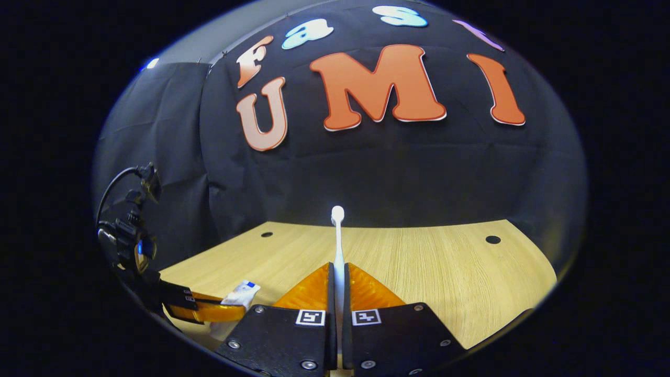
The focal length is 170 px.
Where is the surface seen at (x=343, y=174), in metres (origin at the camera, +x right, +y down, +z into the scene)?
(0.022, -0.065, 0.523)

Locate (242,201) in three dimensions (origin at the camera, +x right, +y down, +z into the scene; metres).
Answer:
(-0.400, 0.040, 0.633)

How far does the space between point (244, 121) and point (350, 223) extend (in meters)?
0.633

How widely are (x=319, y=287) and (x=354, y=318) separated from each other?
0.044 metres

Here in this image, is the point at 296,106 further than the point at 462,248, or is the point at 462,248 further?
the point at 296,106

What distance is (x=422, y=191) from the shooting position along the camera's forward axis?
45.4 centimetres

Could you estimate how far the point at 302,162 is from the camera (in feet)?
1.825

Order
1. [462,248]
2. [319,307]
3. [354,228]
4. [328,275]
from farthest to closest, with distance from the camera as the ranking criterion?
[354,228], [462,248], [328,275], [319,307]

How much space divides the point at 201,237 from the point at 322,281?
2.547 ft

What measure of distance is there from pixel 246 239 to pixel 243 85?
2.473 ft

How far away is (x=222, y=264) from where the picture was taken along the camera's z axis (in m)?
0.414

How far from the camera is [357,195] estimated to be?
1.770 ft

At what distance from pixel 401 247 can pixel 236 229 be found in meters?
0.661

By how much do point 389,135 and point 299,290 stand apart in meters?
0.443

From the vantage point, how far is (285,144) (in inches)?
21.52

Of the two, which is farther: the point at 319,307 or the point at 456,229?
the point at 456,229

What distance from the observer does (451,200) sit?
1.402 ft

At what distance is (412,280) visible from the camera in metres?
0.288

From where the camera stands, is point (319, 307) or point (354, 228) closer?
point (319, 307)

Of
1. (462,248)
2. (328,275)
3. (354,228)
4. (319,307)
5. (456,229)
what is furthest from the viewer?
(354,228)

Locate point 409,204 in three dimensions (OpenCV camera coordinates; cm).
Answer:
(22.8, 4.3, 48.9)

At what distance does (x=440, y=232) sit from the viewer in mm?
449

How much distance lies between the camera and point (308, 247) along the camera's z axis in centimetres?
50.9
